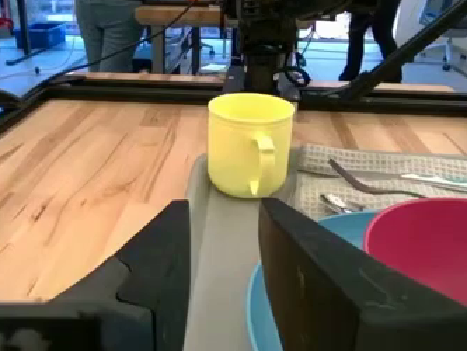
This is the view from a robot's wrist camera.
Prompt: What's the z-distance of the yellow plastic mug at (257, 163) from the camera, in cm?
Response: Around 42.3 centimetres.

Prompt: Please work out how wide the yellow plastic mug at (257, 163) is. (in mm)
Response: Around 79 millimetres.

